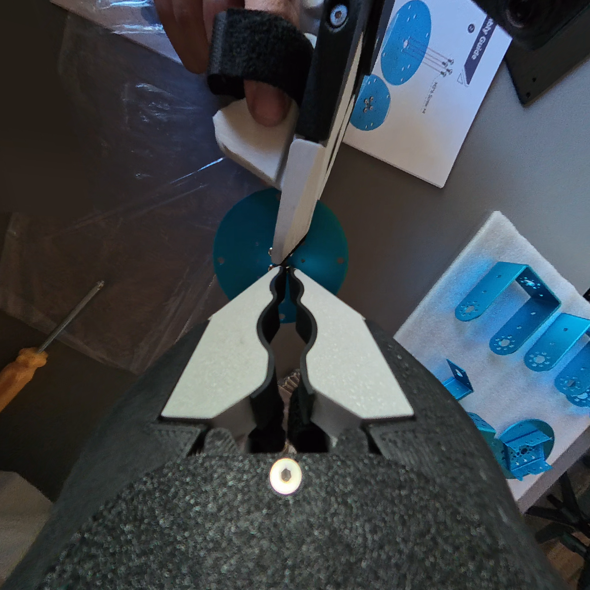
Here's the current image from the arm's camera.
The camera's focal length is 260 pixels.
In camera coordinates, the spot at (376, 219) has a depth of 8.4 inches.
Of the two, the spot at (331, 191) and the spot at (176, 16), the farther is the spot at (331, 191).
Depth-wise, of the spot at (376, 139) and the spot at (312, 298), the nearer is the spot at (312, 298).
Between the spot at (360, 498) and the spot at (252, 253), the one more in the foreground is the spot at (360, 498).
